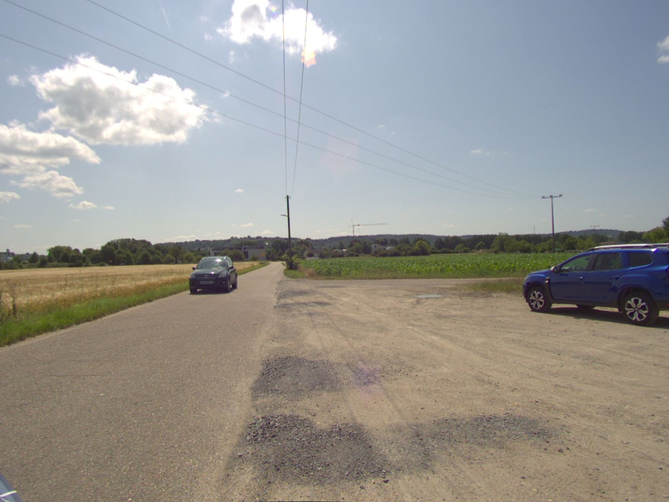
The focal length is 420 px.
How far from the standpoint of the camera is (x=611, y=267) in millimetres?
9797

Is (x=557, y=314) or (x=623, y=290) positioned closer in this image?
(x=623, y=290)

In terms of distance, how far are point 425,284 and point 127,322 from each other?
587 inches

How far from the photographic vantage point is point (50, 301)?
11610mm

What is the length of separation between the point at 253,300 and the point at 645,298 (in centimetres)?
1143

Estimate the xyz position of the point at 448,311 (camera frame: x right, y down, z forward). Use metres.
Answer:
(3.14, 1.63, 11.76)

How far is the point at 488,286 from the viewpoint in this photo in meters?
18.3

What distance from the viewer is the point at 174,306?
13.4m

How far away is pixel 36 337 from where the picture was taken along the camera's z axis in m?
7.98

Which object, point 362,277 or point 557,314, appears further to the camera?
point 362,277

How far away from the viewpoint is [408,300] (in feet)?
48.5

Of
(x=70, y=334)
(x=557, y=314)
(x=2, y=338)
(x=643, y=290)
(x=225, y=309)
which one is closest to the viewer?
(x=2, y=338)

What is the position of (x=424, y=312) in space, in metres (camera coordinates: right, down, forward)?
(2.40, 1.61, 11.39)

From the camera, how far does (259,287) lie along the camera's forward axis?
22.1 m

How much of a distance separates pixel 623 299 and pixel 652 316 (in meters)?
0.57

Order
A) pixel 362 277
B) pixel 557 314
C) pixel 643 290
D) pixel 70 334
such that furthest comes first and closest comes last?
pixel 362 277 > pixel 557 314 > pixel 643 290 > pixel 70 334

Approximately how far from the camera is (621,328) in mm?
8479

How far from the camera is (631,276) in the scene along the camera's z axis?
9404 mm

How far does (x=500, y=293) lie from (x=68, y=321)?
13.9 m

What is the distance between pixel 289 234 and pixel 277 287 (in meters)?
24.2

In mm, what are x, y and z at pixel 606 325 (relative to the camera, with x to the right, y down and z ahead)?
(5506, 1461, 8892)

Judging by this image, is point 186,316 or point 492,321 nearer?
point 492,321

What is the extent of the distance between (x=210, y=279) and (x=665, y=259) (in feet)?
51.6
